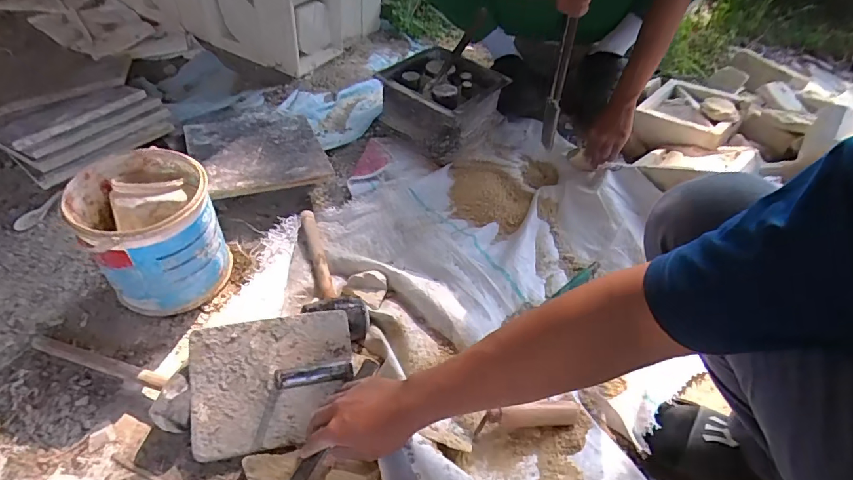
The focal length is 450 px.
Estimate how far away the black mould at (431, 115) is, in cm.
111.1
